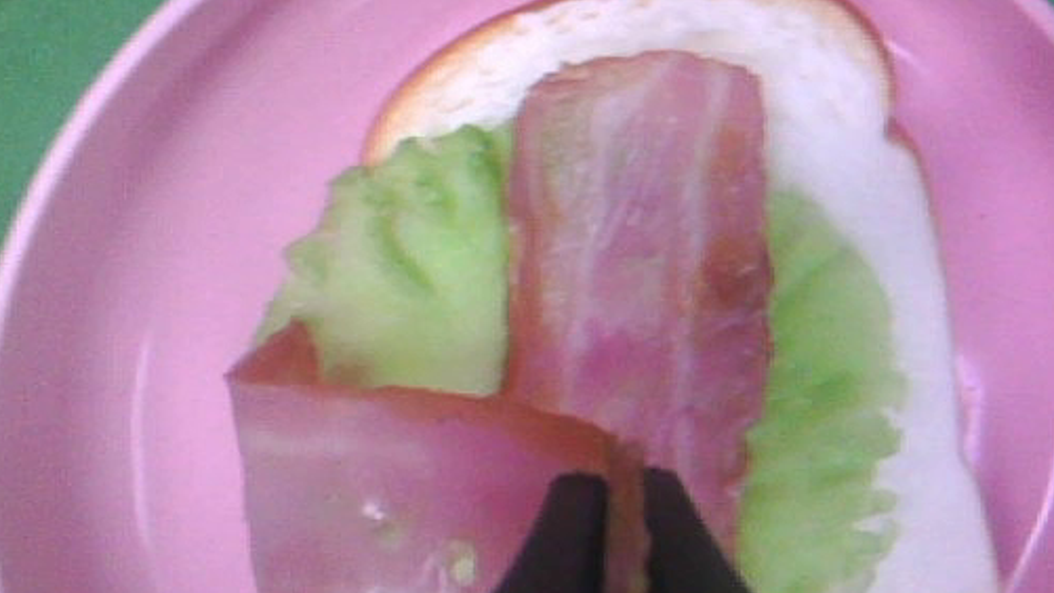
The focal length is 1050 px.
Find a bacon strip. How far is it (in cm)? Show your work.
Position in the image: (636, 186)
Endpoints: (511, 294), (764, 299)
Size in the image = √((764 − 511)² + (299 − 294)²) = 253 px
Physical size ≈ 4.2 cm
Distance = focal length × physical size / size in the image = 1050 × 4.2 / 253 = 17.4 cm
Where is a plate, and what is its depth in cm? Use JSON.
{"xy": [192, 160], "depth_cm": 18.1}
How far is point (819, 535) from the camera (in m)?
0.185
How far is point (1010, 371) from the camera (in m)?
0.192
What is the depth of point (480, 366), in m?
0.176
